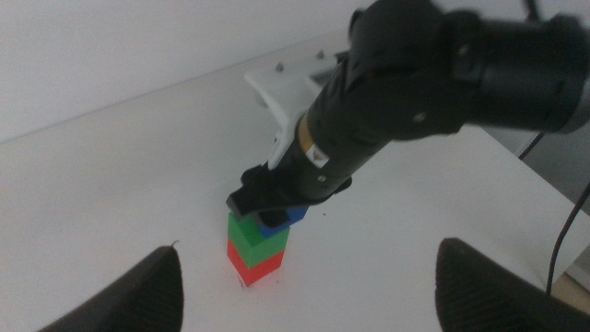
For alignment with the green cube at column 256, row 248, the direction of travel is left.
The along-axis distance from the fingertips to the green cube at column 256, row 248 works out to 28.5 centimeters.
